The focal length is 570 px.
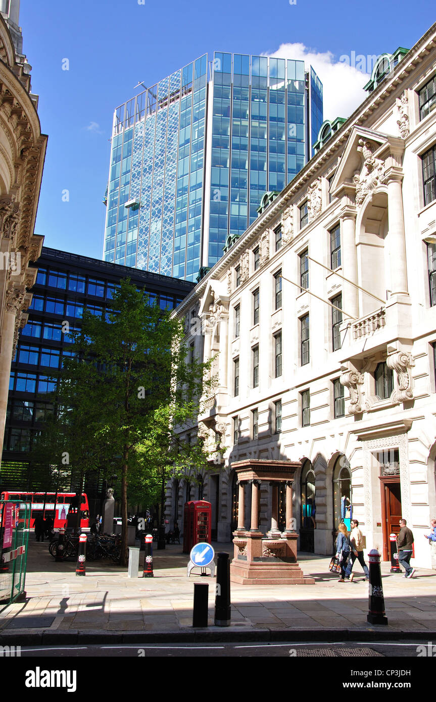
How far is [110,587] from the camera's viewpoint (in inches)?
594

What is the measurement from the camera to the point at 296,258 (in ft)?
108

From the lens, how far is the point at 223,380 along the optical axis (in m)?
41.9

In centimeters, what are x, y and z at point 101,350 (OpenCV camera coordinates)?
(-524, -3, 2566)

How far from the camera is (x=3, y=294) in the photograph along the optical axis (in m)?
21.0

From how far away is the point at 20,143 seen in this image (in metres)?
21.5

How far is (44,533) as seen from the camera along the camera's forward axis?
136ft

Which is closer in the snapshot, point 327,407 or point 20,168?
point 20,168

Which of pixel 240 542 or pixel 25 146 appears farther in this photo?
pixel 25 146

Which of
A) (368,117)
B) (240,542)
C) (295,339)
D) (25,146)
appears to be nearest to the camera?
(240,542)

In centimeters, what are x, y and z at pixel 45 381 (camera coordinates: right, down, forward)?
(-2266, 401, 7500)

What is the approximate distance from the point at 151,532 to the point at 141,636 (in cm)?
2853

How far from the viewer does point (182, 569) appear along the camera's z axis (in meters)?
21.3

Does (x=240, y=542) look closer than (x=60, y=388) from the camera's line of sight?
Yes

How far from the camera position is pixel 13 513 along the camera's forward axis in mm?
12203

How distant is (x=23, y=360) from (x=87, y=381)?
169ft

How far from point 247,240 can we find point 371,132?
16961 millimetres

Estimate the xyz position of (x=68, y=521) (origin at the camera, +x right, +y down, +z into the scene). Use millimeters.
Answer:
(-8743, 9998, 33438)

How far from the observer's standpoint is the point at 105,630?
9203 millimetres

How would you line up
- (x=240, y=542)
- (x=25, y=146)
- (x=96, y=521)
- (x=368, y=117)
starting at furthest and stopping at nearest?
(x=96, y=521) > (x=368, y=117) > (x=25, y=146) > (x=240, y=542)

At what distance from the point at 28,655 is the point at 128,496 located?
50.3 meters

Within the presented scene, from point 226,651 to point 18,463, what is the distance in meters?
66.3

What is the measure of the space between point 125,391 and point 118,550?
21.8 ft
